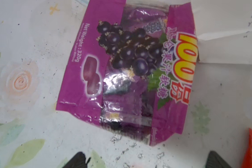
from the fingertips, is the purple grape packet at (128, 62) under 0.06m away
No

